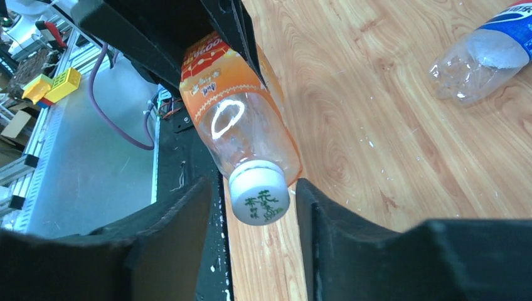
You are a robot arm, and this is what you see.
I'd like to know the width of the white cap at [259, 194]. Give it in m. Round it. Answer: 0.03 meters
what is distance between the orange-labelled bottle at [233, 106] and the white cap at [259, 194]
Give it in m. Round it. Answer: 0.05 meters
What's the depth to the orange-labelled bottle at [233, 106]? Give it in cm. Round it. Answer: 15 centimeters
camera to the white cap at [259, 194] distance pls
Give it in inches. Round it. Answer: 5 inches
